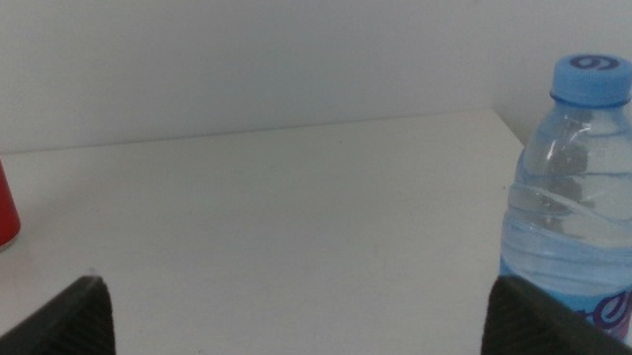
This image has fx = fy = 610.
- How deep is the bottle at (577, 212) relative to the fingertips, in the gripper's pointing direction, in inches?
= 5.7
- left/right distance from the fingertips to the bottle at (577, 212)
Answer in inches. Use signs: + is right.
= 5.1
